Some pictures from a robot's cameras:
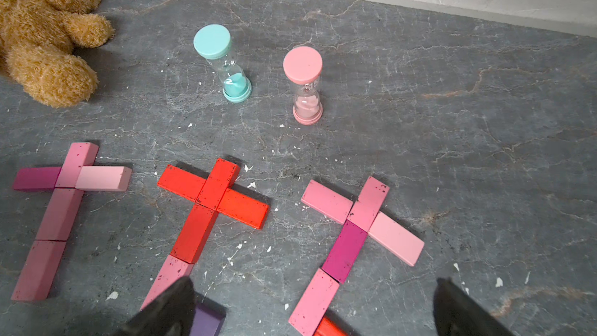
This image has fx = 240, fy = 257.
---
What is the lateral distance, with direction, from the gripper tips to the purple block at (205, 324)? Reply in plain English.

0.121 metres left, roughly.

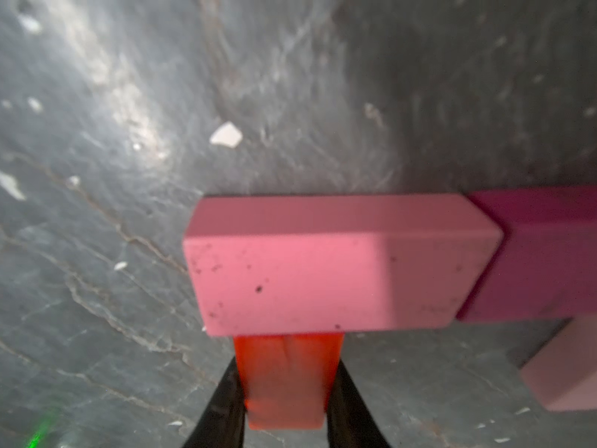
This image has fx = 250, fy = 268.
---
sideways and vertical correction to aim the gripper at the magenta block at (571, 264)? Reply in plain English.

Shift 0.059 metres right and 0.057 metres up.

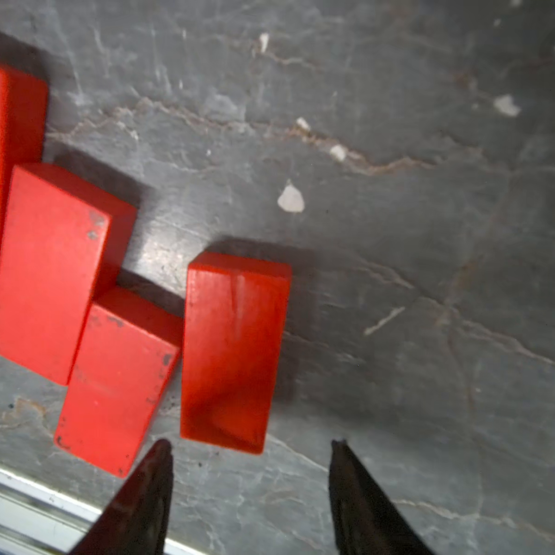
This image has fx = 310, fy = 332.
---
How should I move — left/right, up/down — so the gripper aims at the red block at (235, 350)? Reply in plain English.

Adjust 0.006 metres left and 0.029 metres up.

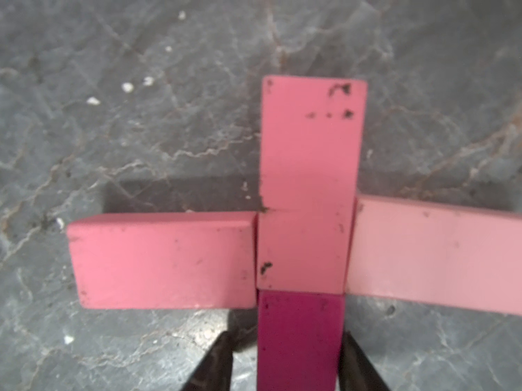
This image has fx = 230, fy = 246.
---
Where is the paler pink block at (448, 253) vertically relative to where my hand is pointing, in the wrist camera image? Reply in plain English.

0.044 metres up.

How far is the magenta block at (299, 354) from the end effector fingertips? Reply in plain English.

I estimate 0.017 metres.

